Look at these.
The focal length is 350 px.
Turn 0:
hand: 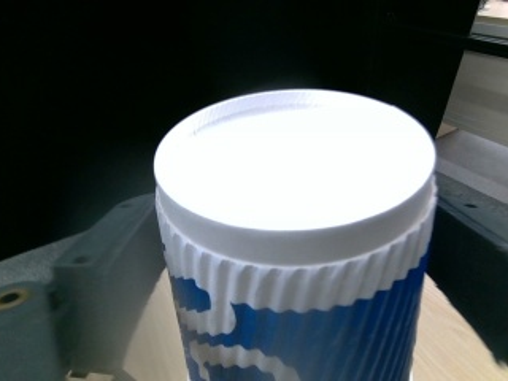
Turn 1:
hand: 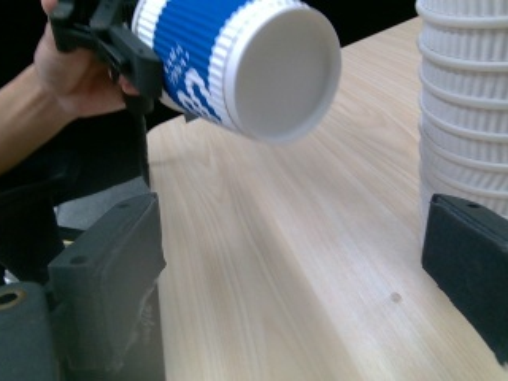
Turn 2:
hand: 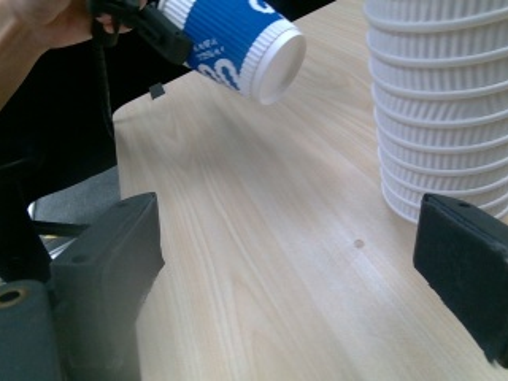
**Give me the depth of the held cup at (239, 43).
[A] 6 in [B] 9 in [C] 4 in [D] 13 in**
[B] 9 in

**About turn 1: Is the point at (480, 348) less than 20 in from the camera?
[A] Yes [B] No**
[A] Yes

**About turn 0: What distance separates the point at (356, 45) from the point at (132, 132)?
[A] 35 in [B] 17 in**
[A] 35 in

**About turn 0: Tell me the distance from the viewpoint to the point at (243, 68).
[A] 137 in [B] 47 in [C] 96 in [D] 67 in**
[B] 47 in

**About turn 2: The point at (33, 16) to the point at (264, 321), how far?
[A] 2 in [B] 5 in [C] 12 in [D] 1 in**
[C] 12 in

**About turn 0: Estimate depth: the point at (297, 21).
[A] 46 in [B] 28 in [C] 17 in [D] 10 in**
[A] 46 in

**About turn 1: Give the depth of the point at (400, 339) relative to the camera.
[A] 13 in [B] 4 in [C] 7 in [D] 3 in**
[C] 7 in

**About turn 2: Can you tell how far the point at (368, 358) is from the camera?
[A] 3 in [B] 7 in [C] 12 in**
[B] 7 in

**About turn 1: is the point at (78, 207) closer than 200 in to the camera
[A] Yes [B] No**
[A] Yes

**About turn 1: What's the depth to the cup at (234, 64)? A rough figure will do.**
5 in.

